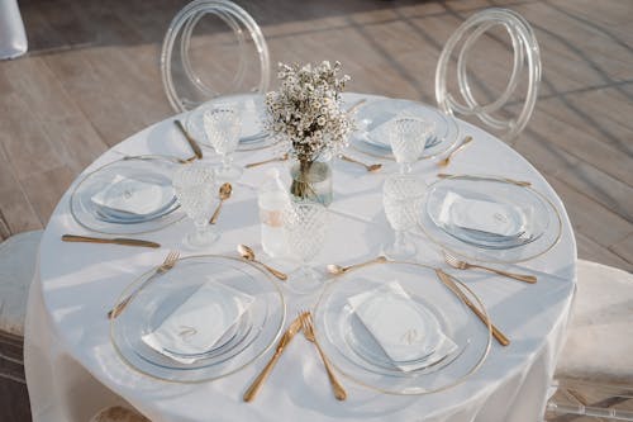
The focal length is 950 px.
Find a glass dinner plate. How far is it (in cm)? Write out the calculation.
Position in the image: (372, 355)
Opposite edges: (314, 314), (489, 347)
Apparent span = √((489 − 314)² + (347 − 314)²) = 178 px
Real span ≈ 34.2 cm
Depth = focal length × real span ÷ apparent span = 950 × 34.2 ÷ 178 = 182.5 cm
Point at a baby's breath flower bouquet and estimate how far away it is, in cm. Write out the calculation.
Position in the image: (309, 119)
Opposite edges: (309, 65), (310, 197)
Apparent span = √((310 − 309)² + (197 − 65)²) = 132 px
Real span ≈ 27.1 cm
Depth = focal length × real span ÷ apparent span = 950 × 27.1 ÷ 132 = 195.0 cm
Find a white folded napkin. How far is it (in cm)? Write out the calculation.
Position in the image: (199, 322)
Opposite edges: (157, 351), (242, 292)
Apparent span = √((242 − 157)² + (351 − 292)²) = 103 px
Real span ≈ 20.3 cm
Depth = focal length × real span ÷ apparent span = 950 × 20.3 ÷ 103 = 187.2 cm
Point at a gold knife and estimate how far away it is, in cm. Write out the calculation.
Position in the image: (109, 241)
Opposite edges: (62, 237), (160, 245)
Apparent span = √((160 − 62)² + (245 − 237)²) = 98 px
Real span ≈ 21.2 cm
Depth = focal length × real span ÷ apparent span = 950 × 21.2 ÷ 98 = 205.5 cm
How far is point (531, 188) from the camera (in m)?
2.207
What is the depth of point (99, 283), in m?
1.952
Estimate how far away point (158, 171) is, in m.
2.293
